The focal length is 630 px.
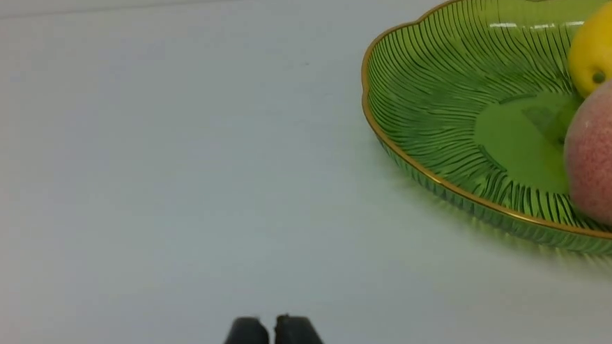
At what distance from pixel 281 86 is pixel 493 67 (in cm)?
15.6

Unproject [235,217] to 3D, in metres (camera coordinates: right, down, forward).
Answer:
(-0.042, 0.027, 0.375)

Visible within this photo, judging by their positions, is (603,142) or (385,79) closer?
(603,142)

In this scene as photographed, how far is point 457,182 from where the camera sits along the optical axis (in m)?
0.389

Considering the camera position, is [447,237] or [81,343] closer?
[81,343]

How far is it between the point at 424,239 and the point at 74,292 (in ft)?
0.640

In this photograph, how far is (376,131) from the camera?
1.157ft

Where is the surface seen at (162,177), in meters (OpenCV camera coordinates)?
(-0.094, 0.003, 0.406)

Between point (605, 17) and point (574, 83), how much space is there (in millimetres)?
44

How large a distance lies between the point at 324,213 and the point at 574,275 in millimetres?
137

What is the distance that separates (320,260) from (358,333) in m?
0.052

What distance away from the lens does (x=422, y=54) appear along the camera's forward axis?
0.457 meters

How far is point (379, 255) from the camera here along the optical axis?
1.149 feet

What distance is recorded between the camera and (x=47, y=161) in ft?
1.376

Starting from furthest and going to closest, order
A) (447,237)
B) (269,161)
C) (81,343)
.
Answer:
(269,161) > (447,237) > (81,343)

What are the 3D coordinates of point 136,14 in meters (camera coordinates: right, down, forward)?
(-0.161, -0.150, 0.599)

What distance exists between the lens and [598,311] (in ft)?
1.049

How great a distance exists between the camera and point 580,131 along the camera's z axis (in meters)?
0.341

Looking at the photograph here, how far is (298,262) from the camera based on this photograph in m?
0.346

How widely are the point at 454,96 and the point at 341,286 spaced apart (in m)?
0.188

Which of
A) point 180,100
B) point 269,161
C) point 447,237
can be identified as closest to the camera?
point 447,237

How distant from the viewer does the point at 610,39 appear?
15.87 inches

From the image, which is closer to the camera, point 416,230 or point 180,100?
point 416,230
